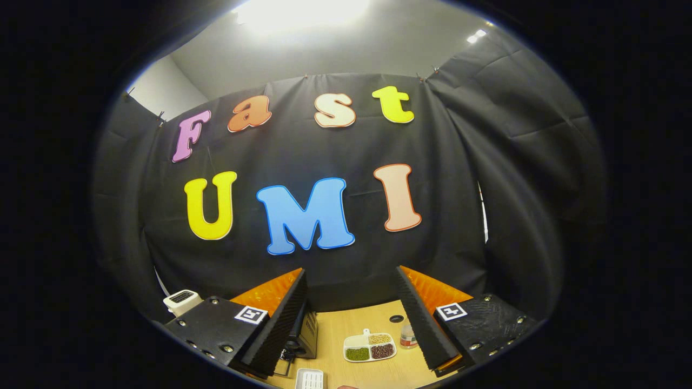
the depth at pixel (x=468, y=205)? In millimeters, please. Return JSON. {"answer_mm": 633}
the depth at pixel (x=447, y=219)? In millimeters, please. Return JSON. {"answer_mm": 657}
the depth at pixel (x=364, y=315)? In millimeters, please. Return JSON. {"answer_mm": 546}
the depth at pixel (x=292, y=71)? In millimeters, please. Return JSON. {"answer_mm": 700}
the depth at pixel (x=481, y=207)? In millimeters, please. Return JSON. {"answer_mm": 618}
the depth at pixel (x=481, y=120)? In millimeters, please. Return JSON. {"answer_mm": 500}
